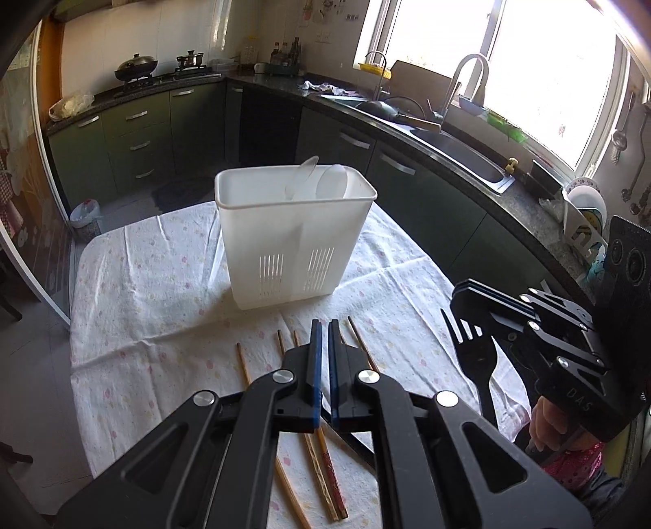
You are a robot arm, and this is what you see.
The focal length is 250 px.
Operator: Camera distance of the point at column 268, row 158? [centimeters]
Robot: It's about 125.6 cm away.
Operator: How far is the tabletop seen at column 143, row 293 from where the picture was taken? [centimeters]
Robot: 27.6 cm from the camera.
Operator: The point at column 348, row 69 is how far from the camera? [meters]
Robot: The depth is 1.212 m.
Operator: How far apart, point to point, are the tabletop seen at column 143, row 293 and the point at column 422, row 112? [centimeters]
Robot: About 120.1 cm apart.
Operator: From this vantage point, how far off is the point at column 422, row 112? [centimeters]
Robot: It's about 91.9 cm away.
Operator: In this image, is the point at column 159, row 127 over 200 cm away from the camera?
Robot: No
